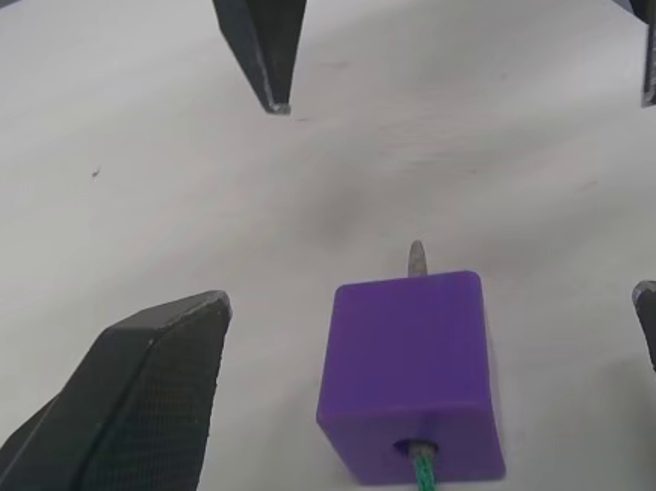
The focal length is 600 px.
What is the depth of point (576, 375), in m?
0.116
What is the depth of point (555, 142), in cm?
17.0
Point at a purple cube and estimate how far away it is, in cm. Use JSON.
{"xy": [407, 370], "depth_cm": 9.6}
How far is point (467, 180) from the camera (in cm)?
16.7
